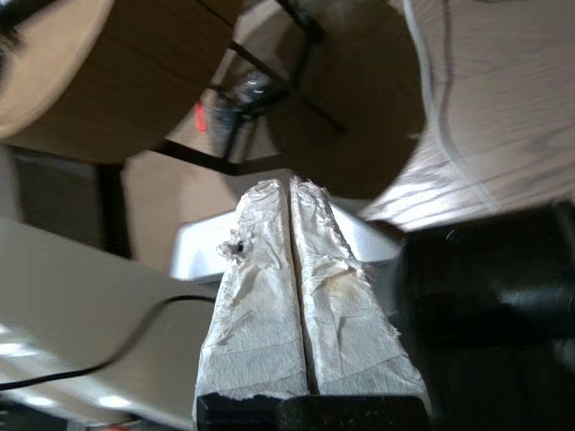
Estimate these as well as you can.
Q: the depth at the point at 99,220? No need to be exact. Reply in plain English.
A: The range from the camera to the point at 99,220 is 41 in.
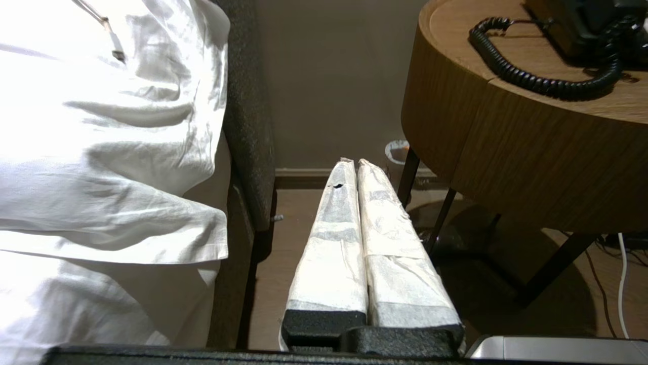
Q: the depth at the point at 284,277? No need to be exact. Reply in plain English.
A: The range from the camera to the point at 284,277 is 34 in.
